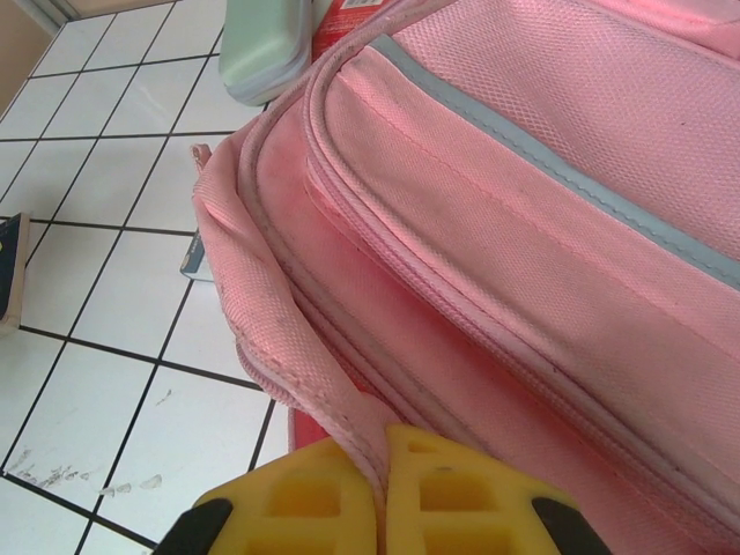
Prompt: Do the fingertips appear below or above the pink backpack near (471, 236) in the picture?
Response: Below

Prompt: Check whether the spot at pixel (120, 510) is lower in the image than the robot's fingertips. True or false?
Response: True

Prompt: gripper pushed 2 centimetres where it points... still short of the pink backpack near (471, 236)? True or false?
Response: True

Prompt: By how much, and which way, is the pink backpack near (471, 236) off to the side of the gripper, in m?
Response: Right 0.026 metres

